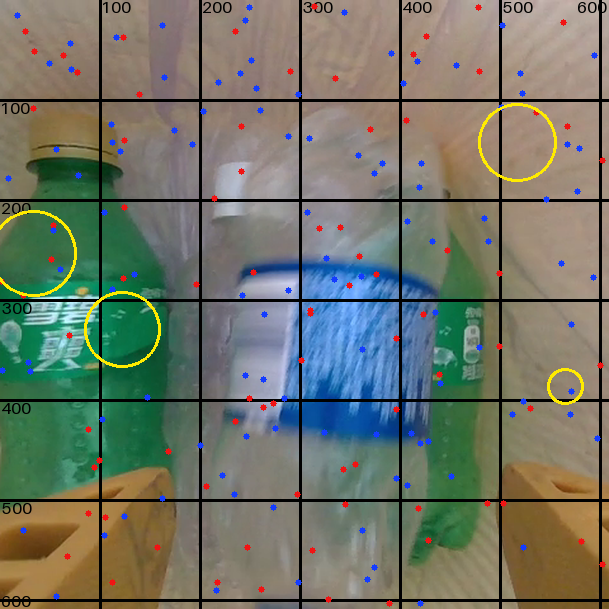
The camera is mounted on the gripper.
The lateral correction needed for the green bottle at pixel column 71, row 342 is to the left.
